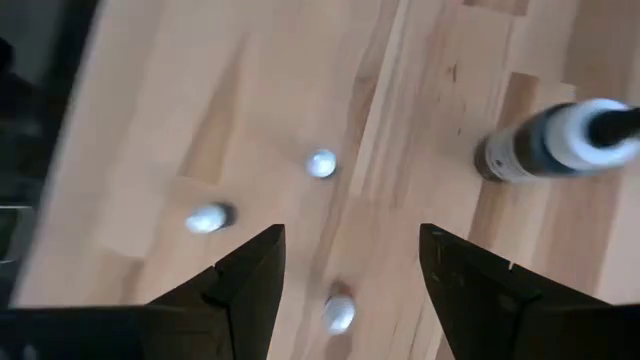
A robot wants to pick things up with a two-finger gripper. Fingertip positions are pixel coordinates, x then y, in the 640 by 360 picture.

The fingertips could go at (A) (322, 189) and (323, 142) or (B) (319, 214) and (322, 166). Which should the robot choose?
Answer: A

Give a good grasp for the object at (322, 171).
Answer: [[304, 185], [344, 145]]

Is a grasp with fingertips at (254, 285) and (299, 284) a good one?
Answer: No

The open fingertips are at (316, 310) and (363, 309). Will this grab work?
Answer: Yes

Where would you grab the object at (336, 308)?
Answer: [[312, 283], [365, 327]]

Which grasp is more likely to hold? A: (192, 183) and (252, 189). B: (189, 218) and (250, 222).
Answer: B

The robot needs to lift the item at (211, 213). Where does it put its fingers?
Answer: [[216, 190], [223, 244]]

